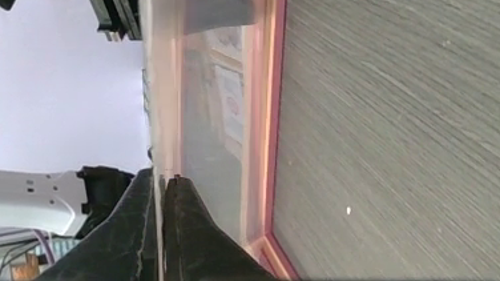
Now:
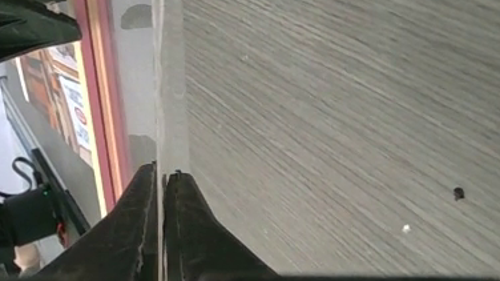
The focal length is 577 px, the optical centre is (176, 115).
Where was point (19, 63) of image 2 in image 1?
[174, 52]
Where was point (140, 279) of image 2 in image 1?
on the gripper
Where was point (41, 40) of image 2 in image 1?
[218, 20]
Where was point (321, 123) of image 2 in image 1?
out of view
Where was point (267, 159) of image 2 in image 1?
[457, 151]
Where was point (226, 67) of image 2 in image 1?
[420, 53]
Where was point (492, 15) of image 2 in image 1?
out of view
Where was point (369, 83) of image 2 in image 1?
out of view
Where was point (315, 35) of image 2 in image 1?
out of view
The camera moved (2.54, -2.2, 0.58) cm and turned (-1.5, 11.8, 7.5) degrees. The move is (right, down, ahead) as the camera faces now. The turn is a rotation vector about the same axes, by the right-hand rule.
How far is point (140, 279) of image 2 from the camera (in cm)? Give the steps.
Match in image 1: it moves with the camera, so can't triangulate
Estimated depth ≈ 7.8 cm
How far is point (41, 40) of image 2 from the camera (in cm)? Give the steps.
Match in image 1: (218, 20)
Lens distortion: small
With the camera's turn undone = (218, 20) rotated by (1.5, -11.8, -7.5) degrees = (85, 7)
Parallax in x = 85 − 41 = 44 px
Pixels from centre = 85 − 176 = -91 px
Depth = (focal length × move right − pixels from centre × move ahead) ÷ parallax = (577 × 2.54 − (-91) × 0.58) ÷ 44 = (1465.58 − (-52.78)) ÷ 44 = 1518.36 ÷ 44 = 34.5 cm
